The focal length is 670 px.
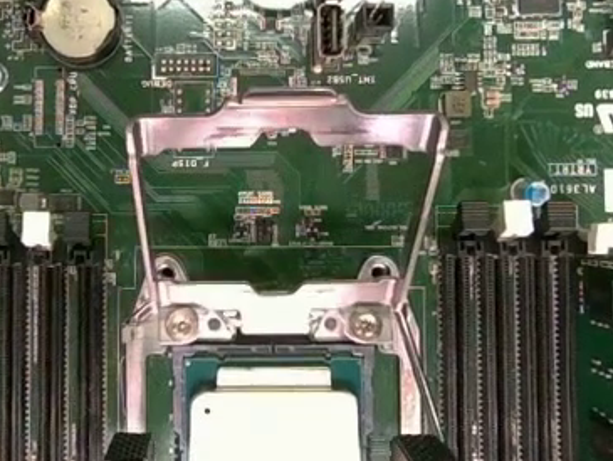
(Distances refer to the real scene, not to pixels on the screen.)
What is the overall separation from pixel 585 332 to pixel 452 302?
32 millimetres

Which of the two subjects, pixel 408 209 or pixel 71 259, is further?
pixel 408 209

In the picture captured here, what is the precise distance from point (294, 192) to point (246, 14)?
50 millimetres

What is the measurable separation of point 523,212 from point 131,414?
11.0 centimetres

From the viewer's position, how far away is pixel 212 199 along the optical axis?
174 mm

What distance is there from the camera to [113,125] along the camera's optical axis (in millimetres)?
171

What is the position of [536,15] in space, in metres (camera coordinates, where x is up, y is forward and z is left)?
(0.058, 0.182, -0.061)

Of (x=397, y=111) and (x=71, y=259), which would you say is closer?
(x=71, y=259)

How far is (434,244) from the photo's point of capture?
0.18 metres

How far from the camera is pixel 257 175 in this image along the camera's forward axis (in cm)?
17.6

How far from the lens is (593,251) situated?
166 millimetres

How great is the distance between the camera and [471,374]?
18.0 cm

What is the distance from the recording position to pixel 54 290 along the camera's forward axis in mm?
167

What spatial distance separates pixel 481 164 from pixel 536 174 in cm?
1.5

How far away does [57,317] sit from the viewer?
0.551 feet

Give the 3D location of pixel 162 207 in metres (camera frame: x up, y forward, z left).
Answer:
(0.006, 0.173, 0.038)
